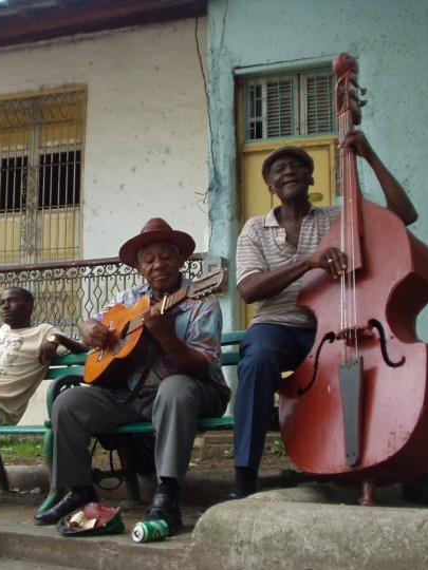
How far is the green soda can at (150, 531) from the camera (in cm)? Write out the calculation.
Edges: (131, 533), (169, 530)
Actual size: about 14.2 cm
Size in the image = sqrt((169 - 131)^2 + (533 - 530)^2) = 38 px
Focal length: about 810 px
Distance from the camera = focal length * actual size / size in the image = 810 * 14.2 / 38 = 302.7 cm
